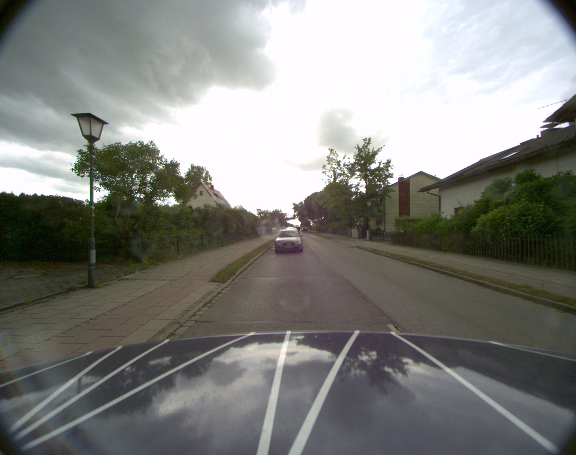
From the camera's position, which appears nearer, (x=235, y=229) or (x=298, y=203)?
(x=235, y=229)

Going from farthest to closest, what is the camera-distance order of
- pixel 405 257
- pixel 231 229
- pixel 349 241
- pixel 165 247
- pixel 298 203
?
pixel 298 203 > pixel 349 241 > pixel 231 229 > pixel 405 257 > pixel 165 247

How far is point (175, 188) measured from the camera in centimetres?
751

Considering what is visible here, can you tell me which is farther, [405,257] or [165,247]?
[405,257]

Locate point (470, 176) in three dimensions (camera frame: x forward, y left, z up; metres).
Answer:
(12.84, -11.51, 3.34)

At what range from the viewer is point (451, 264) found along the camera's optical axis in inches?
316

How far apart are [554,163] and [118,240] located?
20.3 meters

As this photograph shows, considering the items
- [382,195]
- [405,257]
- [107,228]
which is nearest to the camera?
[107,228]

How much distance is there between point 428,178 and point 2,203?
3601 centimetres

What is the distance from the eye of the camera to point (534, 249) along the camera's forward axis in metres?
6.85

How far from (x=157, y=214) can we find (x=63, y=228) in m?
3.42

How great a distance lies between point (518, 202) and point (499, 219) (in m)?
1.35

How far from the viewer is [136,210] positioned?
945 cm

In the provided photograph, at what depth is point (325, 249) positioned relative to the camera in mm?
14829

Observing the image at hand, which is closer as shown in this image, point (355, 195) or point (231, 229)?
point (231, 229)

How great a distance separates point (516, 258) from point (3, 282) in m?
15.9

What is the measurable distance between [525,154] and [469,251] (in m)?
7.48

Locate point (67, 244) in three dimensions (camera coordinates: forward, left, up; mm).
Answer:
(7989, 8778, -579)

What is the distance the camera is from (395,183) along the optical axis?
26874 millimetres

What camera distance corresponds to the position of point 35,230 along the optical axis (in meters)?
7.92

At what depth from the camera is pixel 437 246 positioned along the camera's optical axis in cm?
1110

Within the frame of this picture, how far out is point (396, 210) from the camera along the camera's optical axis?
89.6 ft

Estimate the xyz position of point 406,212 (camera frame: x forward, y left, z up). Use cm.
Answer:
(2726, -1576, 236)
